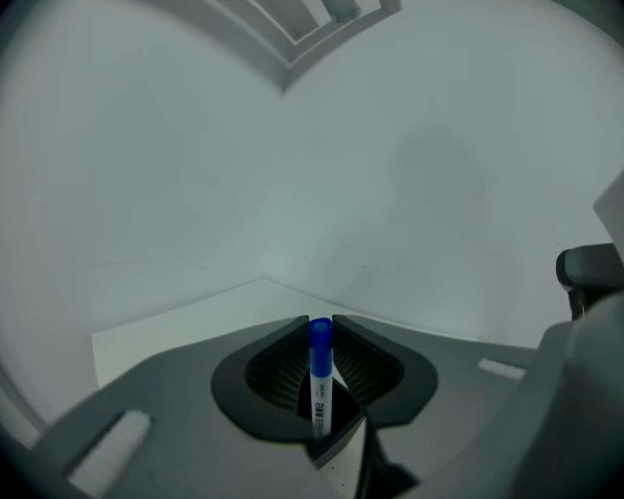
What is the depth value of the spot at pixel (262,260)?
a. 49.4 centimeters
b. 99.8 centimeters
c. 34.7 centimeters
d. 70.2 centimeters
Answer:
d
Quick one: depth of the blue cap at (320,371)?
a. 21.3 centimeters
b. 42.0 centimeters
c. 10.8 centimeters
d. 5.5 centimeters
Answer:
c
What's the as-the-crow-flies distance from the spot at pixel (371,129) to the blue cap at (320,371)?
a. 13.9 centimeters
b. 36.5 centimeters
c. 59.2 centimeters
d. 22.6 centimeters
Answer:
c
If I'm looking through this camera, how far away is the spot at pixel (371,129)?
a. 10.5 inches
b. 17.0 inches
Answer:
b
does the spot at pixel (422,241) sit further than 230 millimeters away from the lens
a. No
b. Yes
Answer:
b
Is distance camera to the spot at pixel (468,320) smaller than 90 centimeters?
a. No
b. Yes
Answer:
b
